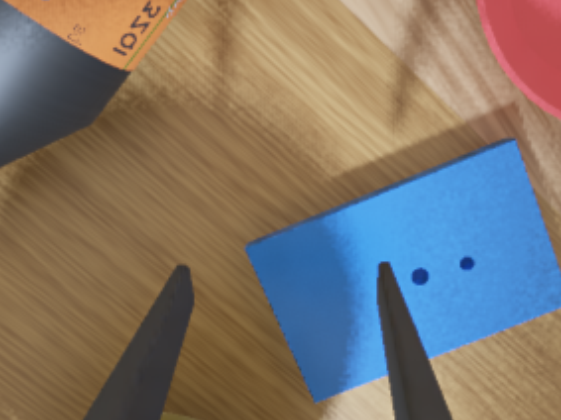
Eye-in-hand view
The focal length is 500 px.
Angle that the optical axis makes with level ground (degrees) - 79 degrees
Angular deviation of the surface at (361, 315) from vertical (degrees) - 90 degrees
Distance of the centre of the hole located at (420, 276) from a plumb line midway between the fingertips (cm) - 4 cm
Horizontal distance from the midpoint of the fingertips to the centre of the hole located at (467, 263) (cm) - 6 cm
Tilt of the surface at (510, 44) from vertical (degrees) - 39 degrees
